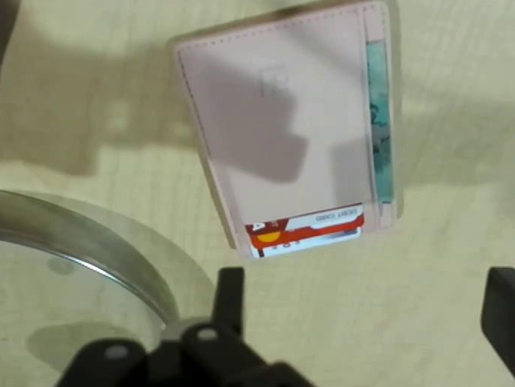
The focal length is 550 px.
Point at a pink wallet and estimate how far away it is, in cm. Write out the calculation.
Pixel: (285, 73)
Opposite edges: (201, 151), (392, 107)
Size in pixels = √((392 - 201)² + (151 - 107)²) = 196 px
Real size ≈ 8.4 cm
Depth = focal length · real size / size in pixels = 550 · 8.4 / 196 = 23.6 cm
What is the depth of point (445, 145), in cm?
25.0
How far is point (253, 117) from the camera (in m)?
0.23
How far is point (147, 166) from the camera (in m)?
0.24
